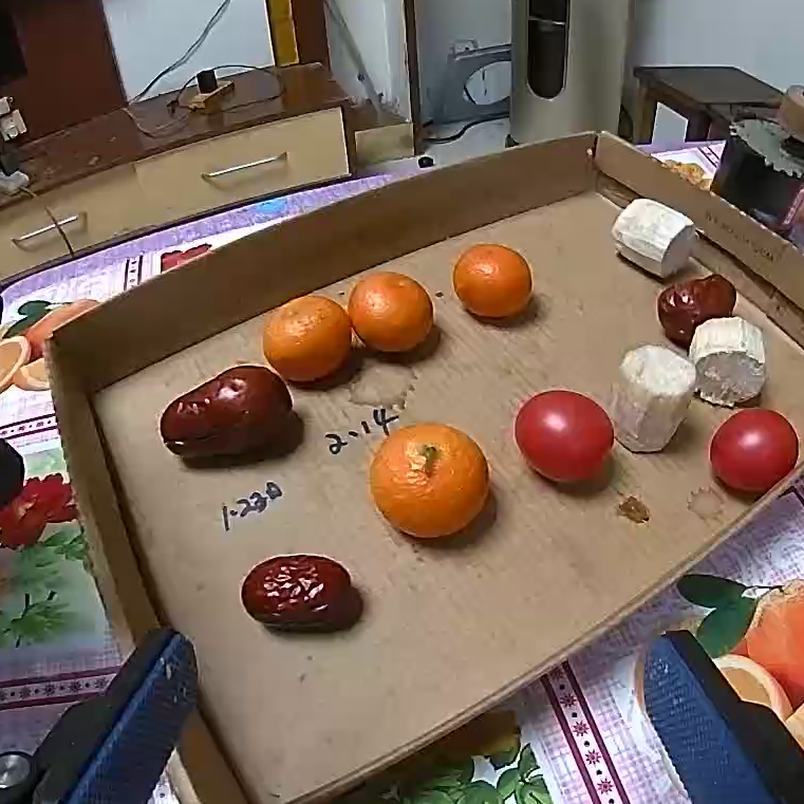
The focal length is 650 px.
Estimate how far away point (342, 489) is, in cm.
22.2
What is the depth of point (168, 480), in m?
0.228
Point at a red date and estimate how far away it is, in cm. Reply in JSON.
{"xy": [296, 589], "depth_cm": 18.2}
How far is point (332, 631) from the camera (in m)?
0.192
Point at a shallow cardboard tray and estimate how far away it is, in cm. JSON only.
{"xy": [466, 617], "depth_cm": 19.4}
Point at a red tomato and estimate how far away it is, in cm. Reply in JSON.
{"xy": [566, 435], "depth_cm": 20.3}
